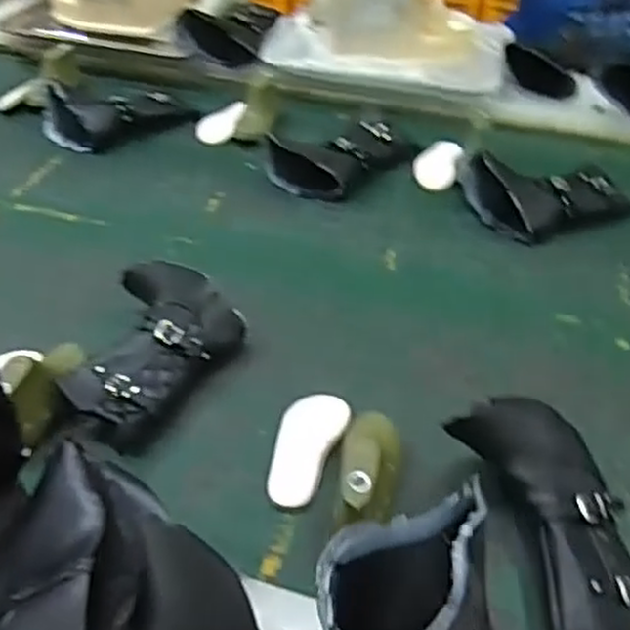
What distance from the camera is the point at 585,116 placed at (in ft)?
3.700

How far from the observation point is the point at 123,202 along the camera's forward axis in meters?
1.007

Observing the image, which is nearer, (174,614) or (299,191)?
(174,614)

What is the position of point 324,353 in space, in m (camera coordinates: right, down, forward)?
(0.010, 0.039, 0.775)

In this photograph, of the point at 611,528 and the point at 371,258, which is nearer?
the point at 611,528

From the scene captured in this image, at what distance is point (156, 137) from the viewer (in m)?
1.147

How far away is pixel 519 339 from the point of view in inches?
32.18

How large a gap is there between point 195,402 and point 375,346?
19.5cm

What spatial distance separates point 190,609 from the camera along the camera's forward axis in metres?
0.462

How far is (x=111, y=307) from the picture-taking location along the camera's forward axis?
867 millimetres

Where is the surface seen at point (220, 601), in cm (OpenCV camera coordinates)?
(-5.8, 17.4, 46.4)

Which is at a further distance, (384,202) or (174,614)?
(384,202)

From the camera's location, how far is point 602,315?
83.8cm

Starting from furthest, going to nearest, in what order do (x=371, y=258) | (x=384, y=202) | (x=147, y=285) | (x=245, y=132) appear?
(x=245, y=132), (x=384, y=202), (x=371, y=258), (x=147, y=285)

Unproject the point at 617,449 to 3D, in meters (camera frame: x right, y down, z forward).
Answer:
(0.286, 0.127, 0.702)

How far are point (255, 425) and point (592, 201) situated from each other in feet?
1.792

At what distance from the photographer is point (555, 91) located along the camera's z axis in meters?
1.141

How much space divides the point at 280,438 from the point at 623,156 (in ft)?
2.270

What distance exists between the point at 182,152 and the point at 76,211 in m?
0.207

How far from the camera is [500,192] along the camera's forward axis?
966mm

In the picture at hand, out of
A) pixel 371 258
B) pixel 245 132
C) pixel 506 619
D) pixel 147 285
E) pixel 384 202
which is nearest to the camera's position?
pixel 506 619

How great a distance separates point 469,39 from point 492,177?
367 millimetres

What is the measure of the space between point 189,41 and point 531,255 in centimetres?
69.5
